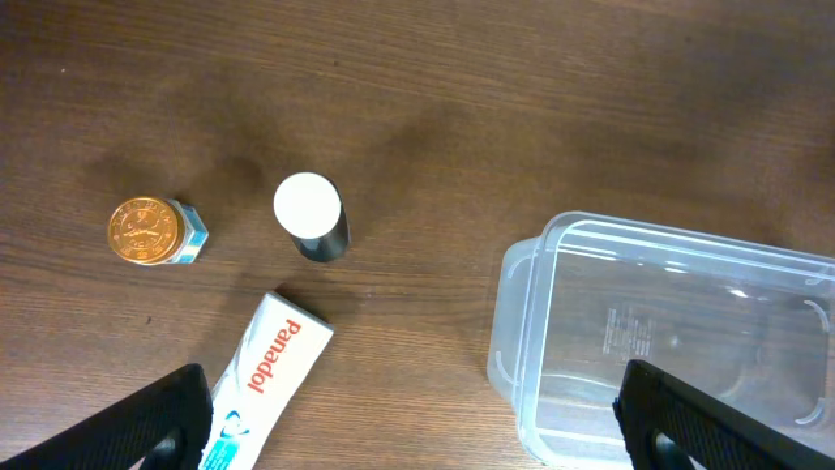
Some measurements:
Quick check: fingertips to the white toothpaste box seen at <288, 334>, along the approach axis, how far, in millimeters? 142 millimeters
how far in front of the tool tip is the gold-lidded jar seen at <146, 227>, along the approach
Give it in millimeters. 148 millimeters
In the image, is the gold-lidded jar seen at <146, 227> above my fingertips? Yes
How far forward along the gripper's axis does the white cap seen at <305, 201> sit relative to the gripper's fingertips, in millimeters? 113 millimeters
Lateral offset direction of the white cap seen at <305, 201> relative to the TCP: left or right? Left
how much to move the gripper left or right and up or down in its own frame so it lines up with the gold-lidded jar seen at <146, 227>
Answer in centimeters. 15.6 centimeters to the left and 3.0 centimeters down
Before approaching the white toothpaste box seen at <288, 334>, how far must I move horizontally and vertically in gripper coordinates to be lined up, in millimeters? 82 millimeters to the left and 102 millimeters down
